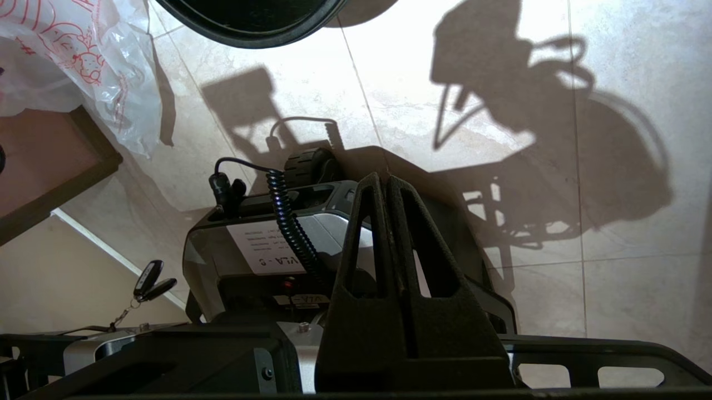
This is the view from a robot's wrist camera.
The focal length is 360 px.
(1) Ranking the surface at (x=374, y=64) and the surface at (x=476, y=207) by distance from the camera, which comes out farther?
(A) the surface at (x=476, y=207)
(B) the surface at (x=374, y=64)
Solution: A
(2) what depth is the surface at (x=379, y=141) at
(A) 0.638 m
(B) 0.337 m
Solution: A
(3) How far from the surface at (x=447, y=139) is the surface at (x=128, y=70)?
(A) 0.555 m
(B) 0.266 m
(C) 1.159 m
Solution: A
(4) Of the surface at (x=447, y=139) and the surface at (x=98, y=292), which has the smaller depth?
(A) the surface at (x=447, y=139)
(B) the surface at (x=98, y=292)
Solution: A
(5) Report the depth value at the surface at (x=128, y=70).
(A) 0.188 m
(B) 1.108 m
(C) 0.339 m
(D) 0.613 m
Solution: D
(6) Camera distance of the surface at (x=53, y=248)?
(A) 0.959 m
(B) 2.046 m
Solution: A
